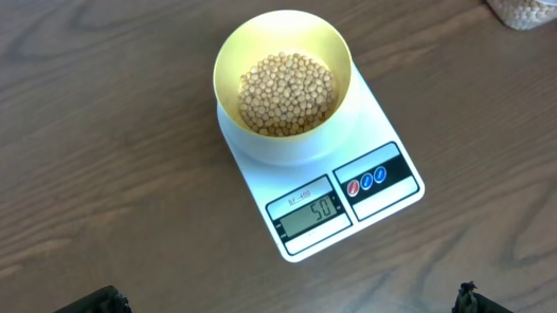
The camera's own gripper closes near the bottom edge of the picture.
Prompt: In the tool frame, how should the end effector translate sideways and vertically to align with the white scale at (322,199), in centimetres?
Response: right 2.9 cm, down 8.0 cm

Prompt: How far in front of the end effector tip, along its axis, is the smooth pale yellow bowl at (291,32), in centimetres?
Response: about 27.7 cm

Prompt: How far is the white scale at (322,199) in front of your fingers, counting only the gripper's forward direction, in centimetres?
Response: about 22.1 cm

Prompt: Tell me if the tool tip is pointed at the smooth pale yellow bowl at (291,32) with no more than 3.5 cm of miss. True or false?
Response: false

